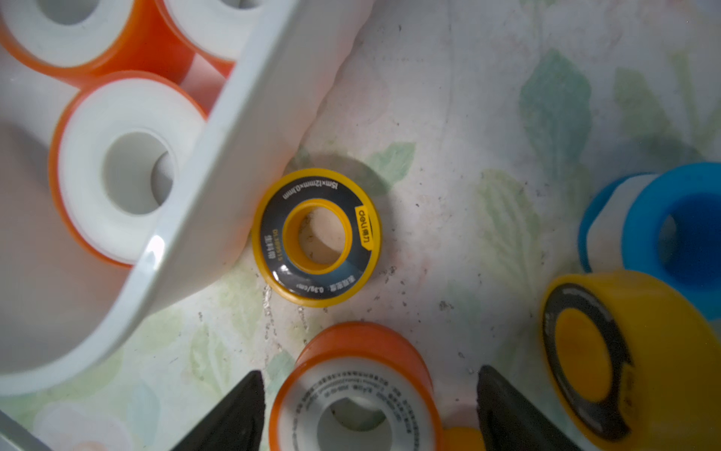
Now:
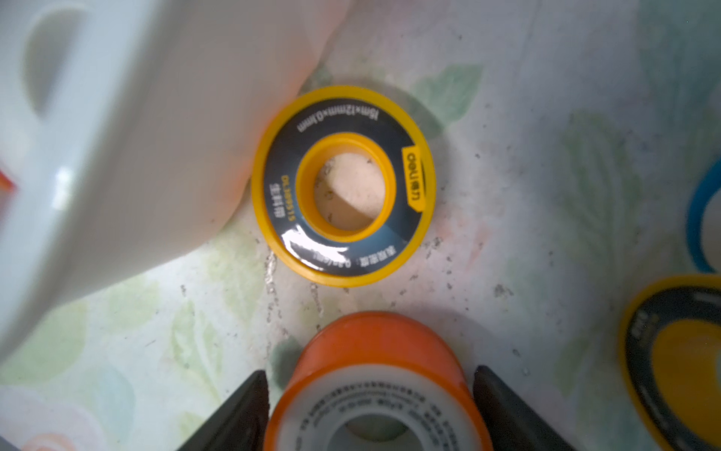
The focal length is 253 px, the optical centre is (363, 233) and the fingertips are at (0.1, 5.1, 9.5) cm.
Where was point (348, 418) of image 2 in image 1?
[331, 401]
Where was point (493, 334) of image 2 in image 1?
[441, 341]
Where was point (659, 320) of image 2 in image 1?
[554, 316]
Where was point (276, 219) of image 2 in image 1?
[269, 260]
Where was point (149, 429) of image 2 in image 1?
[170, 434]
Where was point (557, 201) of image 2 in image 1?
[479, 235]
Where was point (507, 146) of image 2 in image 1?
[439, 197]
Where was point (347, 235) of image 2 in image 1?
[321, 268]
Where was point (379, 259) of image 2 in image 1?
[343, 286]
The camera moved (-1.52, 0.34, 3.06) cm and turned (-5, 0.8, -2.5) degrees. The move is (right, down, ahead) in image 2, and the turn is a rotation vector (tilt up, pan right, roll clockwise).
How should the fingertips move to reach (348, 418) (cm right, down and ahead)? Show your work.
Match in image 1: (331, 401)
Lens distortion: small
With the camera's turn undone = (331, 401) rotated by (5, -0.8, 2.5) degrees = (323, 370)
Disparity in y = 370 - 418 = -48 px
Pixels from centre = 370 - 233 = 137 px
Depth = (focal length × move down - pixels from centre × move ahead) / disparity = (253 × 0.34 - 137 × 3.06) / (-48) = (86.02 - 419.22) / (-48) = -333.2 / (-48) = 6.9 cm
Right of the camera ≈ -0.4 cm
Down from the camera ≈ 4.7 cm
From the fingertips = (right, down, depth) - fingertips = (-0.4, 4.7, 6.9) - (0.1, 5.1, 9.5) = (-0.5, -0.4, -2.6) cm
Between the fingers? maybe
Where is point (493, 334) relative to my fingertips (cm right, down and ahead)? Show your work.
Match in image 1: (441, 341)
Lens distortion: small
With the camera's turn undone = (441, 341) rotated by (5, -0.8, 2.5) degrees = (431, 318)
Disparity in x = 431 - 493 = -62 px
Pixels from centre = 431 - 363 = 68 px
Depth = (focal length × move right - pixels from centre × move ahead) / disparity = (253 × (-1.52) - 68 × 3.06) / (-62) = (-384.56 - 208.08) / (-62) = -592.64 / (-62) = 9.6 cm
Right of the camera ≈ 4.9 cm
Down from the camera ≈ 3.5 cm
From the fingertips = (right, down, depth) - fingertips = (4.9, 3.5, 9.6) - (0.1, 5.1, 9.5) = (4.8, -1.6, 0.1) cm
Between the fingers? maybe
